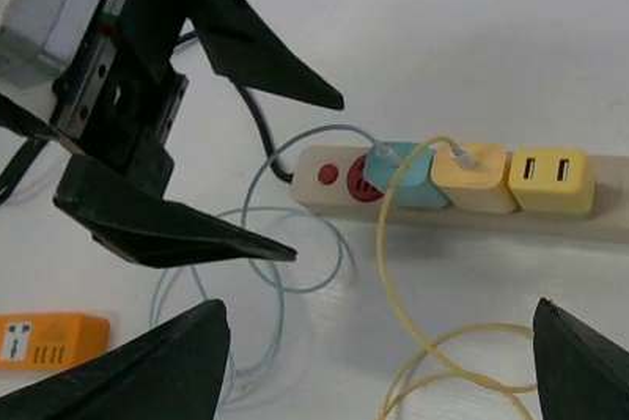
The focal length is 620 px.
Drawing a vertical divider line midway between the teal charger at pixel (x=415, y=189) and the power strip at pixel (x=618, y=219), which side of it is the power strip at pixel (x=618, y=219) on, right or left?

right

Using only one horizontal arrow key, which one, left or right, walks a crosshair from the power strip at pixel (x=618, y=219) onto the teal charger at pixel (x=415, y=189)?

left

